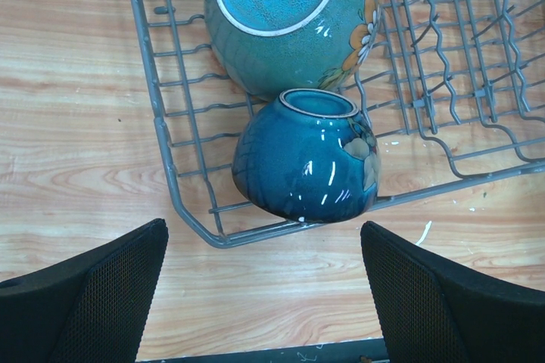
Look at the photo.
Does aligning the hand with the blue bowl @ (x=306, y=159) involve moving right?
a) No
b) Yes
b
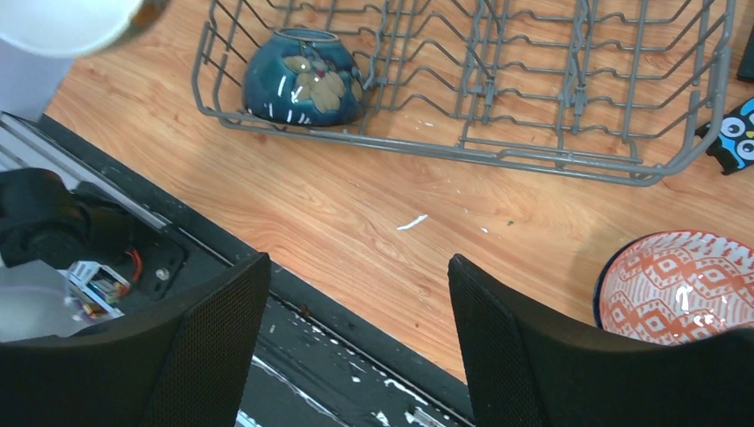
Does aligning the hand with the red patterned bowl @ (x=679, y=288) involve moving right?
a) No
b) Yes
b
